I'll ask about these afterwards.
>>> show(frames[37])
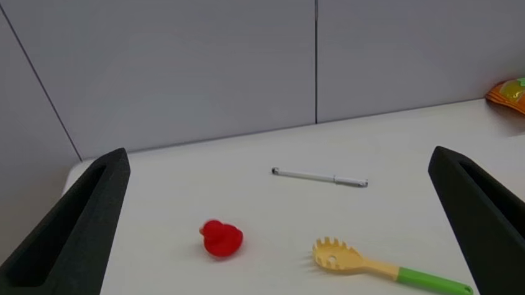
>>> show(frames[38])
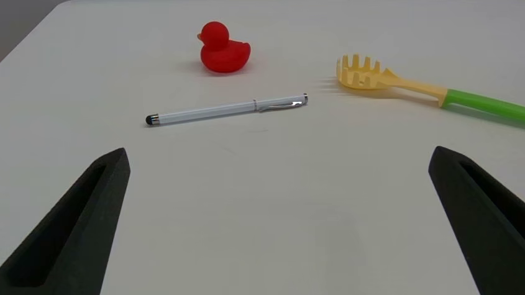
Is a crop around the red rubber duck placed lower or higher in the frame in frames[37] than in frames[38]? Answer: lower
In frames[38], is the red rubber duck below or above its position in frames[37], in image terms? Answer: above
